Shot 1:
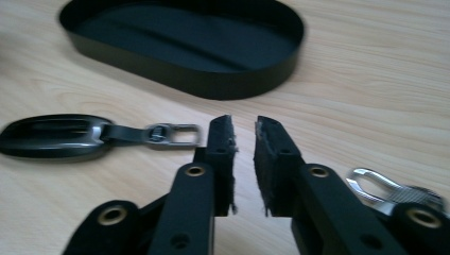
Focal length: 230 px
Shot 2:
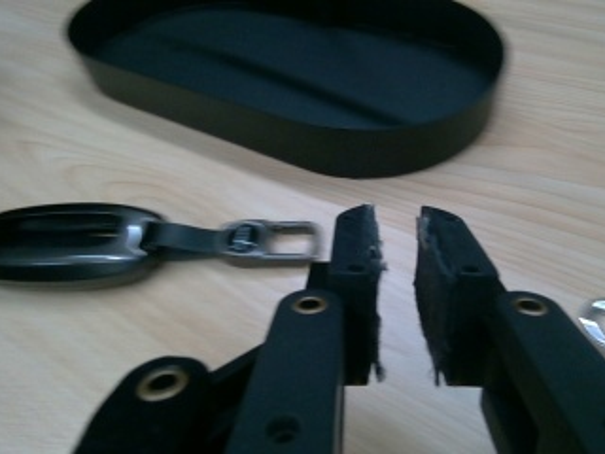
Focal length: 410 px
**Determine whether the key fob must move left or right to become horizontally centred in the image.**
right

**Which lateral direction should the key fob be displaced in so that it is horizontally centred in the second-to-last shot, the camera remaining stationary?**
right

